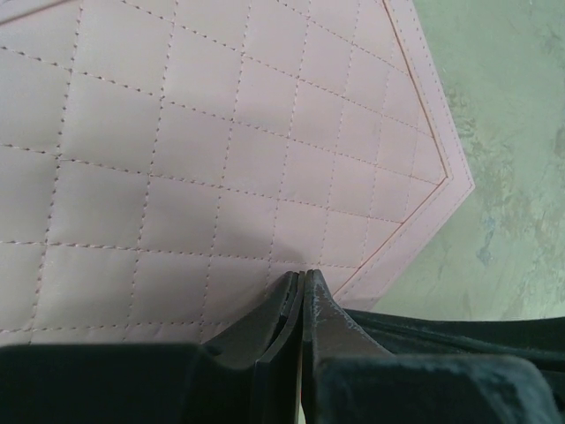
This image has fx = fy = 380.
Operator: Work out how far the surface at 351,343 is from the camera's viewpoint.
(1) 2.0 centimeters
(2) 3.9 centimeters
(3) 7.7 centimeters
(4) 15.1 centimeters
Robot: 3
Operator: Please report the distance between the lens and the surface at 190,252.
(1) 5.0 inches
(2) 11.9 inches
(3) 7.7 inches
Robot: 1
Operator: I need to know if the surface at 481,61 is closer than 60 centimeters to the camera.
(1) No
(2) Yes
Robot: 2
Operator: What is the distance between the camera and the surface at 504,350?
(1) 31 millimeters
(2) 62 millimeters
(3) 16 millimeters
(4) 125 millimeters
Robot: 4
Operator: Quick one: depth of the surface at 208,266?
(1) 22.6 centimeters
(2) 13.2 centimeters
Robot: 2
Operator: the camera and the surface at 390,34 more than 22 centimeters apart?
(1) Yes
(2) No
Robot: 2
